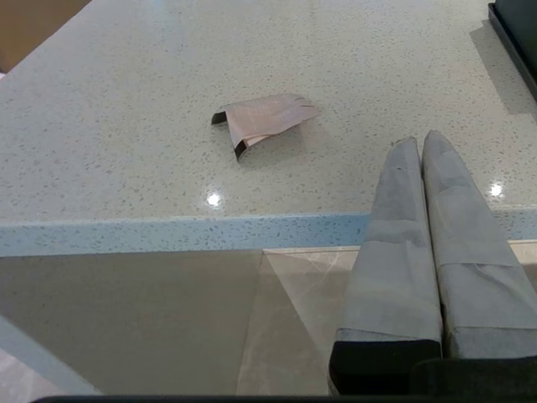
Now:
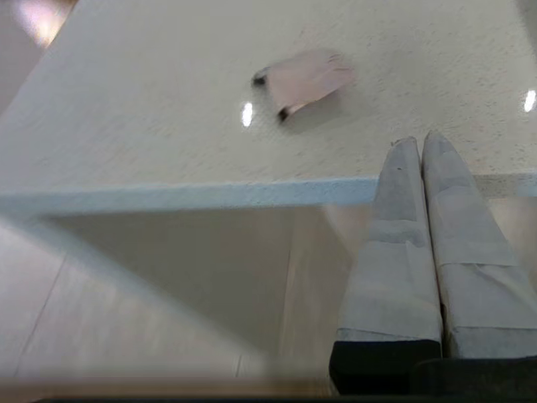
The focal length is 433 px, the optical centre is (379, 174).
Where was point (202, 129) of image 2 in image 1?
[150, 164]
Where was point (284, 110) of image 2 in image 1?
[242, 142]
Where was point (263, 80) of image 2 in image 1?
[222, 115]
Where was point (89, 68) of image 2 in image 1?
[34, 106]
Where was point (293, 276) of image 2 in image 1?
[247, 369]
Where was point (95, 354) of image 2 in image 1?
out of view
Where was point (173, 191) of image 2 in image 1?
[106, 229]
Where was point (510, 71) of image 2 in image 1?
[479, 116]
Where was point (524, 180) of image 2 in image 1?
[500, 219]
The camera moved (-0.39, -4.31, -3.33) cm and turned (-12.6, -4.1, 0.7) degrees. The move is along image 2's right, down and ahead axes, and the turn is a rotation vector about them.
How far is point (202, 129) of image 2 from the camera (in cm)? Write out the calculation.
Same point in image 1: (150, 164)
Lens distortion: small
Without the rotation = (150, 164) rotated by (12.6, 4.1, -0.7) degrees = (182, 71)
Disparity in y = 71 − 129 = -58 px
Pixels from centre = 71 − 174 = -103 px
Depth = (focal length × move down − pixels from centre × move ahead) ÷ disparity = (433 × (-4.31) − (-103) × (-3.33)) ÷ (-58) = (-1866.23 − 342.99) ÷ (-58) = -2209.22 ÷ (-58) = 38.1 cm
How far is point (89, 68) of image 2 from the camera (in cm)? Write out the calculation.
Same point in image 1: (34, 106)
Lens distortion: small
Without the rotation = (34, 106) rotated by (12.6, 4.1, -0.7) degrees = (63, 14)
Disparity in y = 14 − 68 = -54 px
Pixels from centre = 14 − 174 = -160 px
Depth = (focal length × move down − pixels from centre × move ahead) ÷ disparity = (433 × (-4.31) − (-160) × (-3.33)) ÷ (-54) = (-1866.23 − 532.8) ÷ (-54) = -2399.03 ÷ (-54) = 44.4 cm
